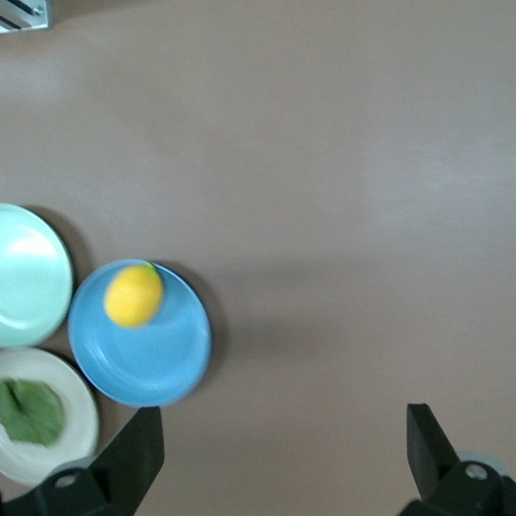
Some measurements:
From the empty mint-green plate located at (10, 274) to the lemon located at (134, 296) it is 23 centimetres.
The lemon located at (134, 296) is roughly 6 centimetres across.
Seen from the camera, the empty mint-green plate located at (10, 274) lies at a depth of 59 centimetres.
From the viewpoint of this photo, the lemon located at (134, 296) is 50 centimetres away.
